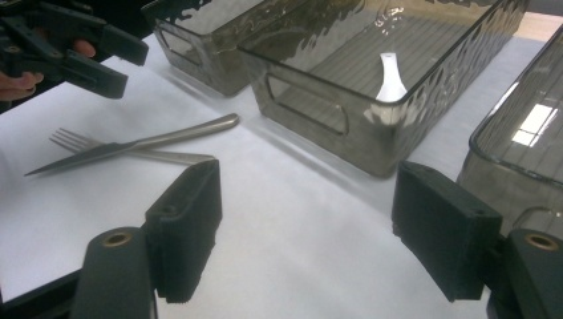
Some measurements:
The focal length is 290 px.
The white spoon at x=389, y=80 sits 27.2 cm from the camera.
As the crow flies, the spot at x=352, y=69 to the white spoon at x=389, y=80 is 5.7 cm.
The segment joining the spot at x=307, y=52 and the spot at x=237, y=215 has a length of 19.3 cm.
